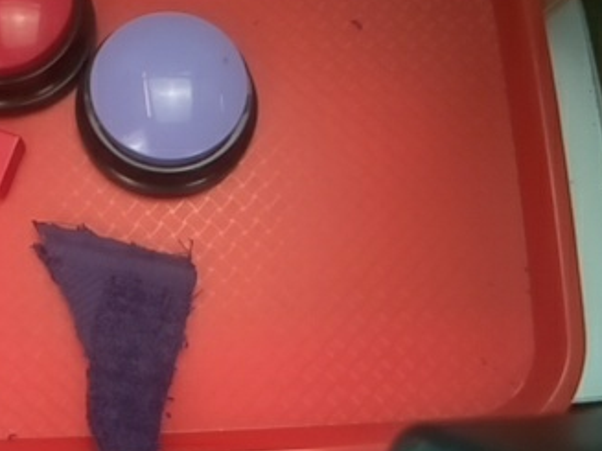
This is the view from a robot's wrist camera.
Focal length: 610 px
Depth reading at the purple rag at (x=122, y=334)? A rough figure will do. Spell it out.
Two hundred sixty-four millimetres.
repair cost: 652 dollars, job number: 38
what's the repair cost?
the repair cost is 652 dollars.
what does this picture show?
a red tray holding a couple of domed buttons with black bases, a frayed dark purple piece of cloth and part of a red object.
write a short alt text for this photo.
domed buttons and a scrap of dark purple cloth on a red tray.
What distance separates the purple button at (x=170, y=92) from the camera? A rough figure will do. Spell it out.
Two hundred seventy-four millimetres.
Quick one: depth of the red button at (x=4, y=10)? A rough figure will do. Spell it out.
Two hundred sixty-five millimetres.
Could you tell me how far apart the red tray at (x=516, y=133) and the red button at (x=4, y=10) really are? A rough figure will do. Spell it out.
Two hundred sixty-four millimetres.
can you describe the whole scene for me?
a textured red tray fills most of the view, with a shiny periwinkle button near the top and part of a red one beside it. a frayed strip of dark purple fabric lies below them, and the edge of a small red object shows at the left. a dark, blurry shape pokes in at the bottom right, and a pale surface is visible past the tray's right edge.
